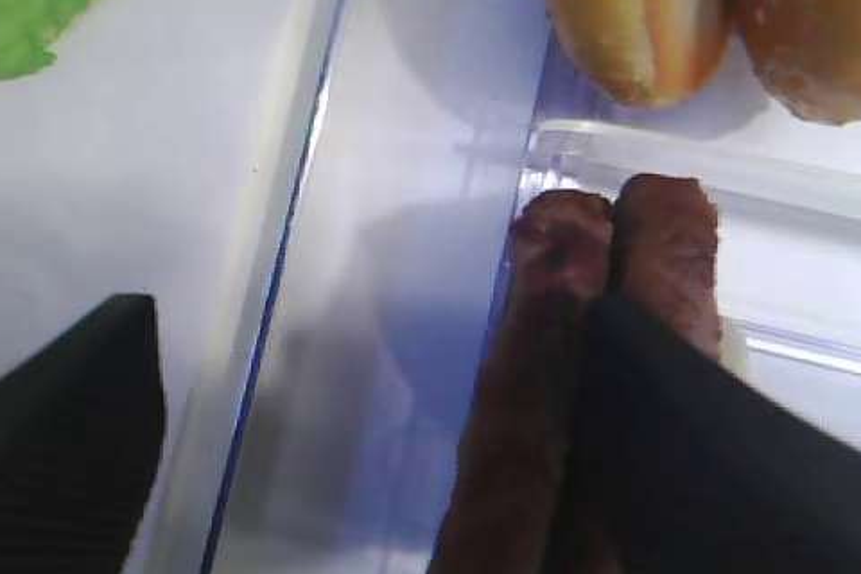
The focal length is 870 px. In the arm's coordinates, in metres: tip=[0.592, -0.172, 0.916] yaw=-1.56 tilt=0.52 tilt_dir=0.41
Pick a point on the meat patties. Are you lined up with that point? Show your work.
Meat patties: pixel (560, 386)
Spot straight below the gripper: (458, 297)
Offset right in the picture ≈ 0.025 m
Offset up in the picture ≈ -0.006 m
Picture right, in the arm's axes = (cos(yaw), sin(yaw)) = (cos(-1.56), sin(-1.56)) = (0.011, -1.000)
Picture up, in the arm's axes = (-sin(yaw), cos(yaw)) = (1.000, 0.011)
Move = offset right × picture right + offset up × picture up = 0.025 × (0.011, -1.000) + (-0.006) × (1.000, 0.011) = (-0.006, -0.025) m
Target = tip + move = (0.592, -0.172) + (-0.006, -0.025) = (0.586, -0.197) m
Length of the move = √((-0.006)² + (-0.025)²) = 0.026 m
Lined up (within 0.02 m)? 0.026 ≥ 0.02, so no
